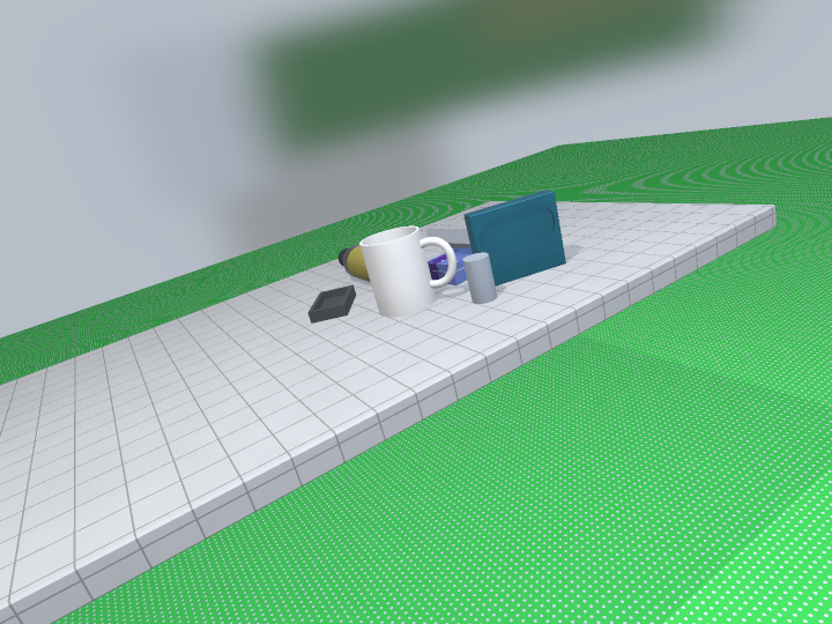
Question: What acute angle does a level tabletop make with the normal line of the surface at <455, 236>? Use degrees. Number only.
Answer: 29

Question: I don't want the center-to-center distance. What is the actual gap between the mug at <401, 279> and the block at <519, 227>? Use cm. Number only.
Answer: 2.7

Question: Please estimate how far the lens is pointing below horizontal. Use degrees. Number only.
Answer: 19

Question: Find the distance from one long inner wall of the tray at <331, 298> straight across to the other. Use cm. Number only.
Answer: 3.8

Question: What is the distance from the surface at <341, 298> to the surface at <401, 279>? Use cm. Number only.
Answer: 15.4

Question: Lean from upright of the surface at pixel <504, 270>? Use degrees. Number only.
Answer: 0

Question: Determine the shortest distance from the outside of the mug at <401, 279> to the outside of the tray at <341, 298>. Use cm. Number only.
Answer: 4.4

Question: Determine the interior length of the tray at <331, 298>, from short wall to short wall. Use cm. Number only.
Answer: 7.1

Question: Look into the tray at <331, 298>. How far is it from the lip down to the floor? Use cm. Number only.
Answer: 1.0

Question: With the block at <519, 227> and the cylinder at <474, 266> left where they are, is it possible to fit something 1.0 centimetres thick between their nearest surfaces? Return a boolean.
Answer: True

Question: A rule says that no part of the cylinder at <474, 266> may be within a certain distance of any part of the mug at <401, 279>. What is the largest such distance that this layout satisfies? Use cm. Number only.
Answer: 1.7

